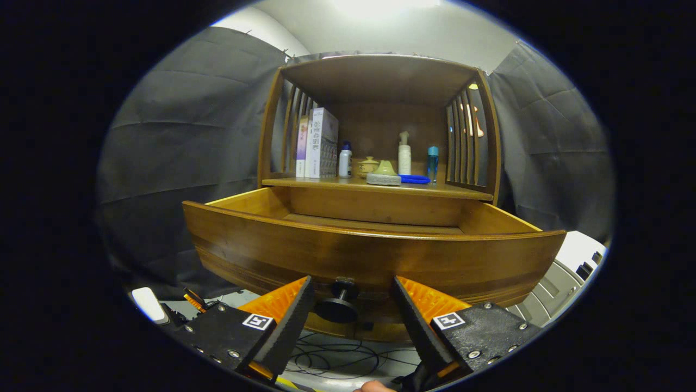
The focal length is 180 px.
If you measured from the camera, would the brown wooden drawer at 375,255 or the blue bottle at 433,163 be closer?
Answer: the brown wooden drawer
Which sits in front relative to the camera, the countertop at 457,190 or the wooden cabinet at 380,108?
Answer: the countertop
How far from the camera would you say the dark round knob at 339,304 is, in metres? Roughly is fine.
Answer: about 0.11 meters
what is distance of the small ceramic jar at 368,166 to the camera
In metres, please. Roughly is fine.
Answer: about 0.55 meters
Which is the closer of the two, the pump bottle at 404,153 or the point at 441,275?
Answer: the point at 441,275
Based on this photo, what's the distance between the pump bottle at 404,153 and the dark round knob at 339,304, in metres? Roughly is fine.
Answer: about 0.56 meters
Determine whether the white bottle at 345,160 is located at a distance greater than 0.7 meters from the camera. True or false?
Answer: false
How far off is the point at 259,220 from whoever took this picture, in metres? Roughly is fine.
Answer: about 0.15 meters
